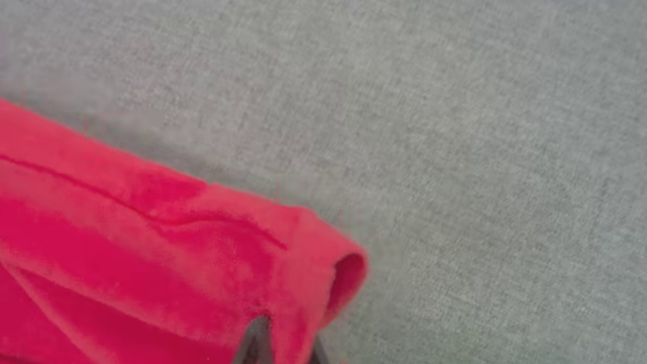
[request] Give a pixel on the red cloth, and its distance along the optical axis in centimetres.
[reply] 36,286, 15cm
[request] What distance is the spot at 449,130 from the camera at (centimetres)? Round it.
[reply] It's roughly 19cm from the lens.
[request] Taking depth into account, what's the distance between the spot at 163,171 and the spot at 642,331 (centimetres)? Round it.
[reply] Around 17cm, point to point.
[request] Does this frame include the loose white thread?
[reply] No
